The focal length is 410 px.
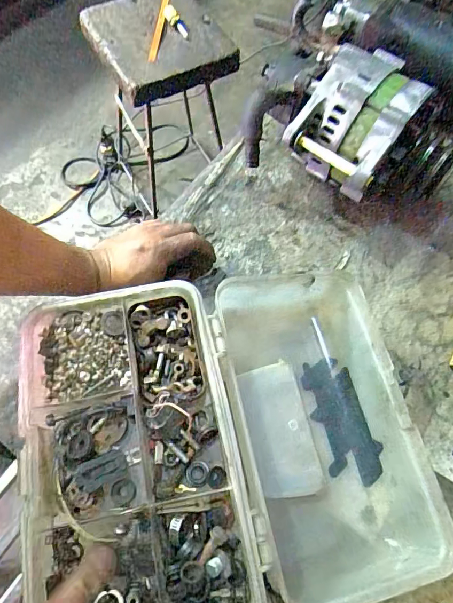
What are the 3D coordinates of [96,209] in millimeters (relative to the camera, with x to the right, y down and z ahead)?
(-380, -270, 1194)

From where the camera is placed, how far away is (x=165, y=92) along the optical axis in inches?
31.00

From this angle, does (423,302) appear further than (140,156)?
No

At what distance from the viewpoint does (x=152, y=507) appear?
307 millimetres

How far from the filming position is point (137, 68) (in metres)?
0.786

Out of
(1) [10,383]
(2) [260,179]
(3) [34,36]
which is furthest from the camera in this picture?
(3) [34,36]

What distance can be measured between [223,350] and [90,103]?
1323 millimetres

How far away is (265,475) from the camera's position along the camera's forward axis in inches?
15.33

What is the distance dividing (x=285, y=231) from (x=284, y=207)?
0.123ft

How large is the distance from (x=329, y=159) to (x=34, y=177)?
1.045 metres

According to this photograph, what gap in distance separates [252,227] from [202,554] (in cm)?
38.1

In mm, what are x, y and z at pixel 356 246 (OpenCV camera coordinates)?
(169, -72, 538)

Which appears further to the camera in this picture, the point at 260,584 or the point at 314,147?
the point at 314,147

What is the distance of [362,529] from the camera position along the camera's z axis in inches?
15.55

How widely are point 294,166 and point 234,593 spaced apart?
0.500 meters

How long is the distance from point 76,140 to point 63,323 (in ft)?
3.710

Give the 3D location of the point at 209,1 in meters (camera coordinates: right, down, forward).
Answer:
(-0.061, -1.052, 1.437)

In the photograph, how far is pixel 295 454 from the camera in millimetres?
403

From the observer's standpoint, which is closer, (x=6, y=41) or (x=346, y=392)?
(x=346, y=392)

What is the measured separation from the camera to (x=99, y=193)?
1228 mm

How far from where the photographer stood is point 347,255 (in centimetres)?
53.3

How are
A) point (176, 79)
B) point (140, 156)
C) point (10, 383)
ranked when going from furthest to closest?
point (140, 156) → point (176, 79) → point (10, 383)

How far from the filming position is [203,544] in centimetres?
30.0
